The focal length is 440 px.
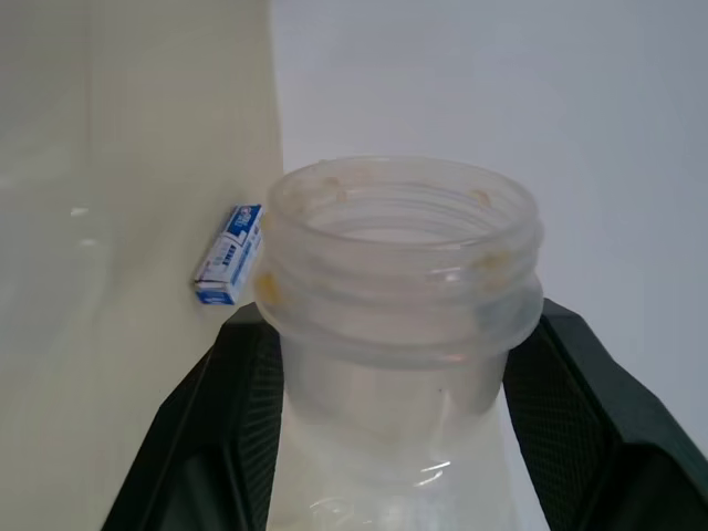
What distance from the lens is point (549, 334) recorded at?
0.07 meters

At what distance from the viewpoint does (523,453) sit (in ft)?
0.26

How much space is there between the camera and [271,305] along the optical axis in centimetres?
7.6

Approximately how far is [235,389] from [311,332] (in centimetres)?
1.5

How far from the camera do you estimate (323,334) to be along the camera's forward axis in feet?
0.23

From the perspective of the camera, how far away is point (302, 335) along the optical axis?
72 millimetres

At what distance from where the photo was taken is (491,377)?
0.263ft

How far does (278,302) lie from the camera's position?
76mm

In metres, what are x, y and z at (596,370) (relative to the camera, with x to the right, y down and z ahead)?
(0.037, 0.015, 0.064)

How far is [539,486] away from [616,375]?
0.081 feet

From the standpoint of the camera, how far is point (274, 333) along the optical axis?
7.5 cm

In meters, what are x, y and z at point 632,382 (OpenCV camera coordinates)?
(0.041, 0.017, 0.062)

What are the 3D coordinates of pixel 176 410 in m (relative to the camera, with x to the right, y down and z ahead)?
(-0.025, 0.021, 0.064)

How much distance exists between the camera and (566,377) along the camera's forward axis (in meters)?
0.06
